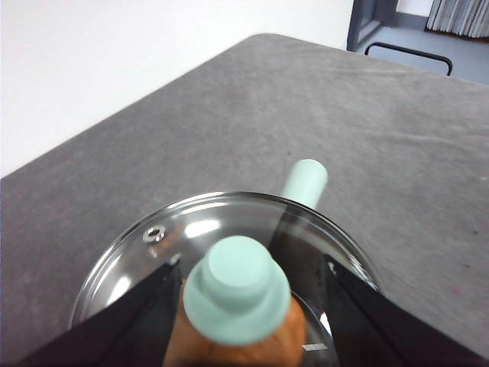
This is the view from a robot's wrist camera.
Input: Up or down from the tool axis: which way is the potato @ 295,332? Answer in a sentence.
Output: In the end effector's frame, pointing straight at the potato @ 295,332 requires the gripper to move down.
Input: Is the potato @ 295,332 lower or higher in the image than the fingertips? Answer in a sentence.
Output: In the image, the potato @ 295,332 appears lower than the fingertips.
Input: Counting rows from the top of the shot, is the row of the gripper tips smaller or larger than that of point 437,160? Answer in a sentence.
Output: The row number is larger for the gripper tips.
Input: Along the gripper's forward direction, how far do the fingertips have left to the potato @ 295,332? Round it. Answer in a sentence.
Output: Projected onto the approach axis, the distance from the fingertips to the potato @ 295,332 comes to 2 in.
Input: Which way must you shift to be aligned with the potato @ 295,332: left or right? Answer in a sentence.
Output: With respect to the fingers, the potato @ 295,332 is located on the right.
